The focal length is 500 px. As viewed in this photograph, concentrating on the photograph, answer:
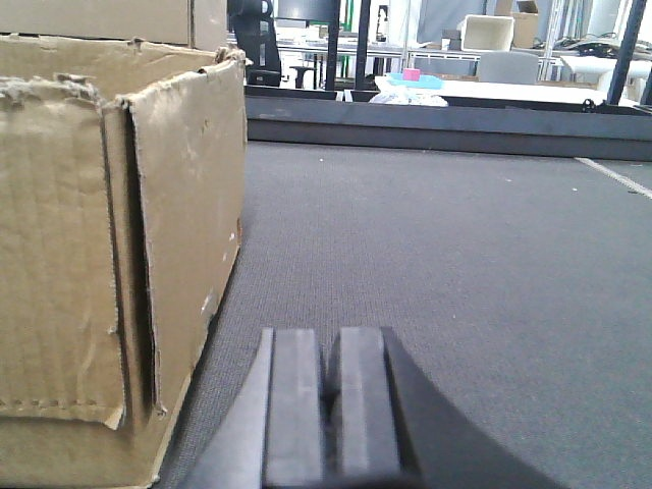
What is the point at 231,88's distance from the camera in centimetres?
40.1

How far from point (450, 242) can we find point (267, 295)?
0.22 m

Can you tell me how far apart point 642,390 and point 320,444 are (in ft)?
1.12

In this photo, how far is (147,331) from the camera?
23.2 cm

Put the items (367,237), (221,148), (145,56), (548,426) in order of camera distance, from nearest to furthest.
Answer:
(548,426)
(221,148)
(145,56)
(367,237)

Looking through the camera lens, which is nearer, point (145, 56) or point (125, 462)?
point (125, 462)

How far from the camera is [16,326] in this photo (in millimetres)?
212

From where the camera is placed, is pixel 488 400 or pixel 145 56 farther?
pixel 145 56

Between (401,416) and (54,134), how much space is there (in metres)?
0.16

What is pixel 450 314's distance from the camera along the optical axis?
0.41 metres

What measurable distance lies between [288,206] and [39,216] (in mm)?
446

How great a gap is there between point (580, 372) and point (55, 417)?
0.32 m

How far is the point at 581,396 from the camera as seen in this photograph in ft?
1.08

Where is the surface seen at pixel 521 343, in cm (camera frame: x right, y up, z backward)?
(14.7, -8.8, -38.1)

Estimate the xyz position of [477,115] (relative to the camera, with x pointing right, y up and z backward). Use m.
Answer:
(0.278, 0.205, -0.927)

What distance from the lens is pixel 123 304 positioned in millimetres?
209

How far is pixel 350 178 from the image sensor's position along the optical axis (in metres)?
0.76

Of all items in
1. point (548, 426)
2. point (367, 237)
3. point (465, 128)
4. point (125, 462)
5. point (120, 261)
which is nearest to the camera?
point (120, 261)

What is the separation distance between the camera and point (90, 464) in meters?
0.24

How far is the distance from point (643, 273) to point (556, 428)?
281 millimetres

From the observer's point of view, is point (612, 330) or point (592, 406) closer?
point (592, 406)

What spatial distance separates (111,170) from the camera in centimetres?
19.1

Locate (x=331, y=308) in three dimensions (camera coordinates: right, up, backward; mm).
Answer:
(5, -67, -416)
